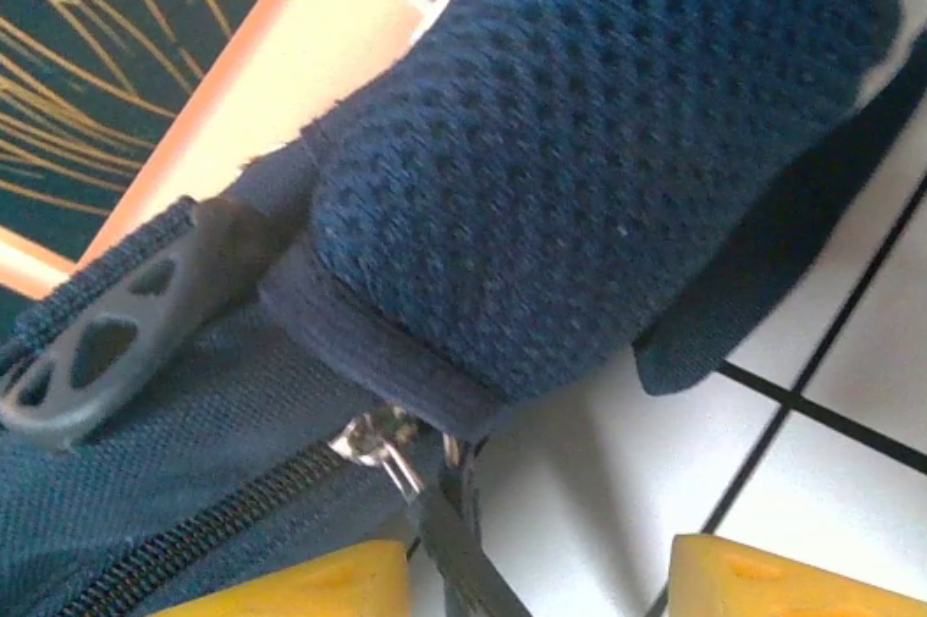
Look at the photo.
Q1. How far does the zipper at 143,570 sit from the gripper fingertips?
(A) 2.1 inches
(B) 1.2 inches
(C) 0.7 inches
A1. (A) 2.1 inches

